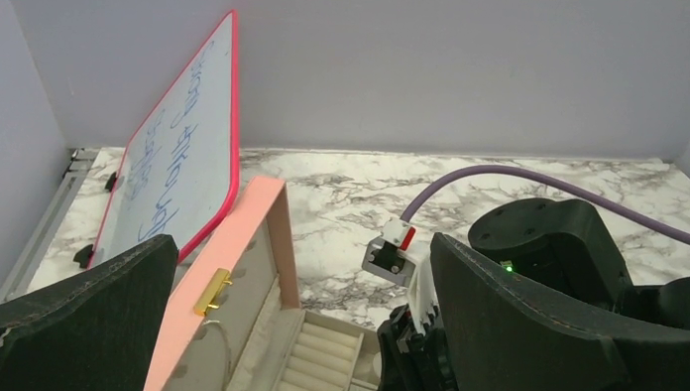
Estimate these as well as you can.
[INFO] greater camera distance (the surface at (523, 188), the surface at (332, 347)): the surface at (523, 188)
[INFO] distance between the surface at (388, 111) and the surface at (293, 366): 47.7 centimetres
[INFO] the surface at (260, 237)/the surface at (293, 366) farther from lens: the surface at (293, 366)
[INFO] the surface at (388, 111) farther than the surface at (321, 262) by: 15.5 centimetres
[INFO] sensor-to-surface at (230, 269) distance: 26.7 centimetres
